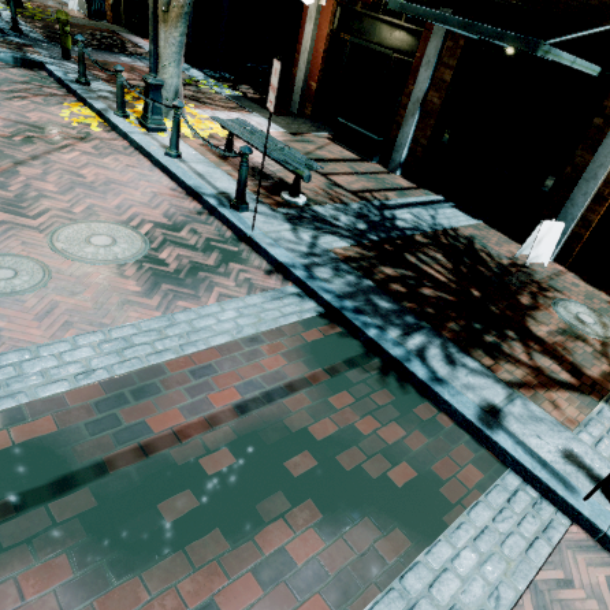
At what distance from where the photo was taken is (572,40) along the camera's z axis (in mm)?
7371

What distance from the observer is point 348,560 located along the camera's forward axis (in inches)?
107

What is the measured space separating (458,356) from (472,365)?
0.59 feet

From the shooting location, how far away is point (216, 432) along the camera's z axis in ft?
11.0

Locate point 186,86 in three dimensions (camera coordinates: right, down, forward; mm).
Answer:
(-3083, -5689, 12418)

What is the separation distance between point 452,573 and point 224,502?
1.63 meters

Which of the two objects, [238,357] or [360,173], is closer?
[238,357]

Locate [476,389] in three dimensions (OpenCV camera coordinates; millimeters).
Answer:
(1756, 866, 4309)

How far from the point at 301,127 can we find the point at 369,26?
2.74 meters

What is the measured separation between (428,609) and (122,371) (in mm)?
2900

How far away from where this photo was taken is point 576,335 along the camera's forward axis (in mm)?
5826

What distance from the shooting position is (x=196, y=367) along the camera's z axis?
154 inches

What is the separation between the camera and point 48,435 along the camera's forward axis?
3.05m

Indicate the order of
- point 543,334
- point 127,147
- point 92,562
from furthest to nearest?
point 127,147, point 543,334, point 92,562

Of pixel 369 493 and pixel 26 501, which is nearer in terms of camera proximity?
pixel 26 501

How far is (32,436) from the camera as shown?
3017mm

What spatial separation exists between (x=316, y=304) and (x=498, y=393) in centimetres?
224

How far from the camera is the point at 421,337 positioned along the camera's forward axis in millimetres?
4885

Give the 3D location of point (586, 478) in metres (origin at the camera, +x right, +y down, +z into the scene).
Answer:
(2.48, 1.52, 3.59)

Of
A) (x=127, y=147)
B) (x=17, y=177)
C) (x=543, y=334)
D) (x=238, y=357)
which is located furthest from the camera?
(x=127, y=147)

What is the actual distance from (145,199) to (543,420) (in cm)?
581

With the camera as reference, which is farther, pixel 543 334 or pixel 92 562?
pixel 543 334

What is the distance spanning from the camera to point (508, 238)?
28.0 feet
